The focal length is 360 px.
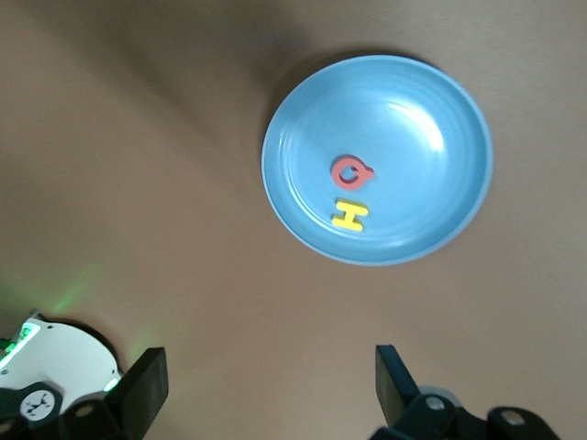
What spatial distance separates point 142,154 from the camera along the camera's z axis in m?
0.375

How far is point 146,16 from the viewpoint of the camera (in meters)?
0.302

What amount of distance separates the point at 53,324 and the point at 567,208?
69.8cm

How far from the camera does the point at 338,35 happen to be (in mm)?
282

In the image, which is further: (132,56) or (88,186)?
(88,186)

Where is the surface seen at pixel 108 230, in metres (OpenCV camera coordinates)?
(-0.234, 0.011, 0.443)

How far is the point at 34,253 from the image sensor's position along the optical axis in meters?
0.495

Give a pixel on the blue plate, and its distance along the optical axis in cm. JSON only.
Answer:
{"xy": [432, 102], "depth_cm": 28.6}

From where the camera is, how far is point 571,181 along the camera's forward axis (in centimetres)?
30.8

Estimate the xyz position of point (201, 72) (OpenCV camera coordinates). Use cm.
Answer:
(-8.5, -13.4, 31.8)

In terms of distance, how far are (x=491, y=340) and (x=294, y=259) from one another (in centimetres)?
25.3

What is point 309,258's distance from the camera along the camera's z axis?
16.00 inches

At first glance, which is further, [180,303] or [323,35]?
[180,303]

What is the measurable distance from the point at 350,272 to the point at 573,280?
0.225 metres

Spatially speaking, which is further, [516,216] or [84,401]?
[516,216]

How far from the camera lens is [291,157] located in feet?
1.093

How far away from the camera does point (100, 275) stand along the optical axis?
492 millimetres

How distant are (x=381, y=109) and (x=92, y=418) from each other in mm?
282
